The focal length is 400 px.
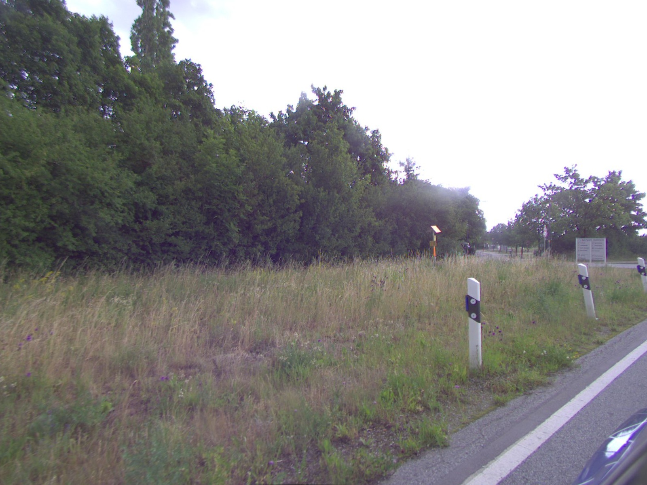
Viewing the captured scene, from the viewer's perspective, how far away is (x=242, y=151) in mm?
14985

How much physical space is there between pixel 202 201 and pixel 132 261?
10.0 feet

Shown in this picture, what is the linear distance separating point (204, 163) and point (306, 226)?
4538mm

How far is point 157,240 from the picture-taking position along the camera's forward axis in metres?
13.1

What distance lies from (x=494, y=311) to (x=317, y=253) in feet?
32.7

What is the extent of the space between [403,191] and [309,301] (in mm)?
14654

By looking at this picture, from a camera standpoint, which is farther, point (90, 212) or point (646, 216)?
point (646, 216)

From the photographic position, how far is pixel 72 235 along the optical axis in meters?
11.6

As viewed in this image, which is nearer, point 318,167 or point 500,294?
point 500,294

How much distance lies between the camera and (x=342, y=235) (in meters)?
17.4

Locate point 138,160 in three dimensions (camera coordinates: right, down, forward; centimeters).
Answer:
(-620, -266, 1308)

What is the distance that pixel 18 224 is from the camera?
8.99 metres

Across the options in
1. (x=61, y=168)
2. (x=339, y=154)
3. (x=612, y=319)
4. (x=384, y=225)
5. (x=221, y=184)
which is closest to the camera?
(x=612, y=319)

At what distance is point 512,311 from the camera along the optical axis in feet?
26.9

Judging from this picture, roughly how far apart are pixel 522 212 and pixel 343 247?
1620 inches

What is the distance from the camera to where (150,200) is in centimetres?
1174

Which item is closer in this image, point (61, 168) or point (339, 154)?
point (61, 168)

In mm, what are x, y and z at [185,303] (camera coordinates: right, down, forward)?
(-2784, 1177, 7930)

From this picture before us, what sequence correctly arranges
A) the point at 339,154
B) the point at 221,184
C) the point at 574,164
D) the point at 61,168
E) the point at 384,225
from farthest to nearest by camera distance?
the point at 574,164 → the point at 384,225 → the point at 339,154 → the point at 221,184 → the point at 61,168

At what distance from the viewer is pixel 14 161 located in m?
9.90

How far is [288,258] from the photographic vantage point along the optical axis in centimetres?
1589

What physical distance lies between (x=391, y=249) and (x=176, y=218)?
1092cm

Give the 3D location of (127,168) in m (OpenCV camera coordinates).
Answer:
(-6.34, -2.30, 12.61)
